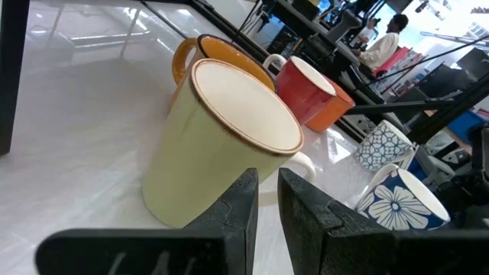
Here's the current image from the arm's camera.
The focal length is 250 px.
Test item: indicate whether the orange mug located at [212, 48] is located left or right of the gripper.
[A] right [B] left

B

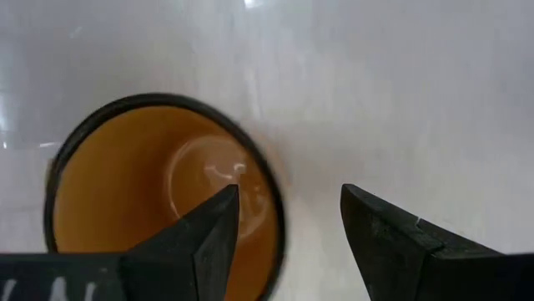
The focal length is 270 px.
Test item: indicate whether the amber mug is located left or right of the gripper.
[A] left [B] right

A

